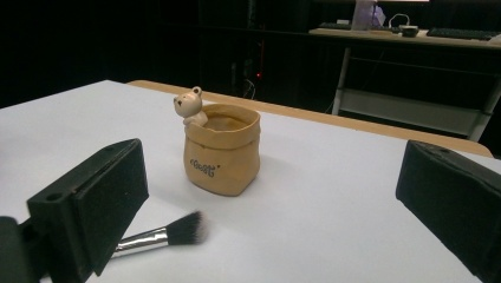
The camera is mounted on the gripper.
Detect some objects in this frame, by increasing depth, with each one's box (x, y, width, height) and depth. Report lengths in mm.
1. makeup brush: [112, 211, 95, 47]; 213 mm
2. brown bear pot: [184, 104, 76, 92]; 244 mm
3. wooden desk: [129, 80, 364, 77]; 419 mm
4. black keyboard: [427, 28, 74, 12]; 1102 mm
5. wooden desk: [310, 28, 191, 114]; 1363 mm
6. black keyboard: [319, 22, 32, 9]; 1365 mm

